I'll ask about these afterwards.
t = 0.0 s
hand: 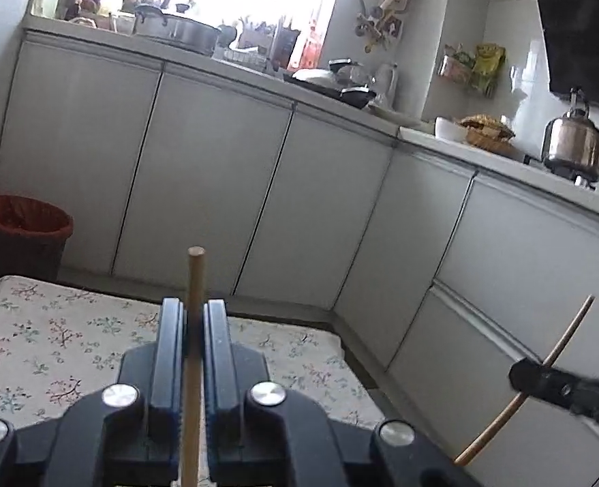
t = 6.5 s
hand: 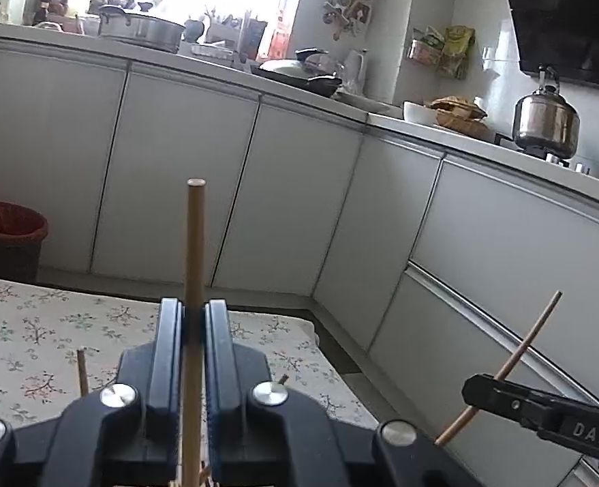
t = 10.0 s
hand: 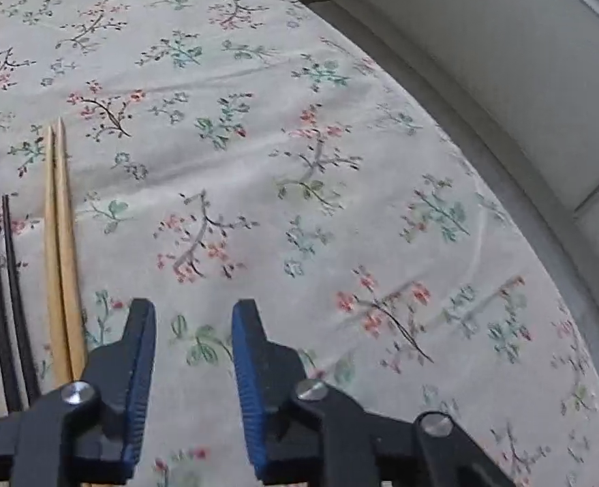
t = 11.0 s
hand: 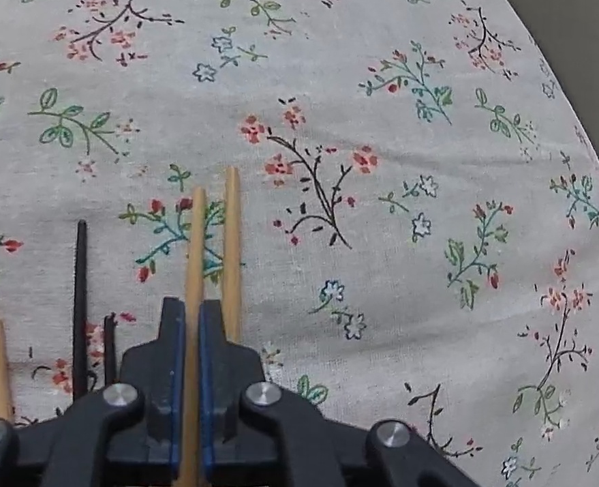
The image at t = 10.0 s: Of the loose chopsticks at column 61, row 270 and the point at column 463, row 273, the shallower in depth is the loose chopsticks at column 61, row 270.
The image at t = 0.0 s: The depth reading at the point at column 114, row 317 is 58 cm.
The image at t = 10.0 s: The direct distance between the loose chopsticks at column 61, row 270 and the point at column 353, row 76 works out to 24 cm.
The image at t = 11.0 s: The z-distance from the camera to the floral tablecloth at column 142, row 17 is 15 cm.
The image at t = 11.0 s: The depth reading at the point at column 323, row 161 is 15 cm.
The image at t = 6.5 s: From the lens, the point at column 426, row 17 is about 163 cm away.
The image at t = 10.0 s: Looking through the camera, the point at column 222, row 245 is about 21 cm away.
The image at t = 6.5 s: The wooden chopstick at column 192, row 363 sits 12 cm from the camera.
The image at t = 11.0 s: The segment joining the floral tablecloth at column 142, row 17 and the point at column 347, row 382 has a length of 17 cm.
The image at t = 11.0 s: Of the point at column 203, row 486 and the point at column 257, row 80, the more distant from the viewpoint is the point at column 257, row 80.
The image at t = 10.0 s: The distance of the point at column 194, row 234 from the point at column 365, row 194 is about 10 cm.
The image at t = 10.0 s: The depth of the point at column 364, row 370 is 19 cm.
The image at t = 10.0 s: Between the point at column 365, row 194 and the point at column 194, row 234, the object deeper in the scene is the point at column 365, row 194.
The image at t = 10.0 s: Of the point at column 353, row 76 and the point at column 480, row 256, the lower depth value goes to the point at column 480, row 256.
